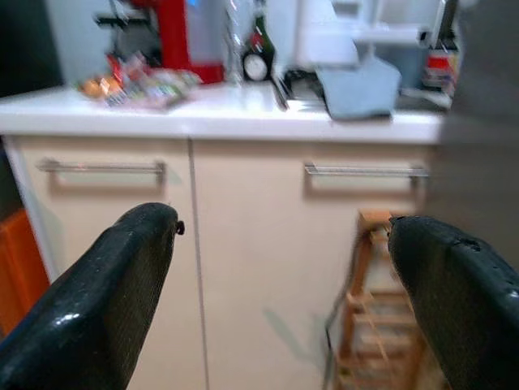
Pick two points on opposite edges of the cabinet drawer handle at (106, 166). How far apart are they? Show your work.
True size ≈ 20.4 cm
Endpoints: (40, 161), (165, 172)
Size in pixels = √((165 - 40)² + (172 - 161)²) = 125 px
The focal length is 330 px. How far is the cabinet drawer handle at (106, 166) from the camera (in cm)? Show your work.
Distance from the camera = focal length × true size / size in pixels = 330 × 20.4 / 125 = 53.9 cm
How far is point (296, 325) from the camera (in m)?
0.682
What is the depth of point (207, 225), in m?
0.585
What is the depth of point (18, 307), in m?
0.632
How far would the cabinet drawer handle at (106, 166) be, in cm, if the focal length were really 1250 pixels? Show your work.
Distance from the camera = focal length × true size / size in pixels = 1250 × 20.4 / 125 = 204.0 cm
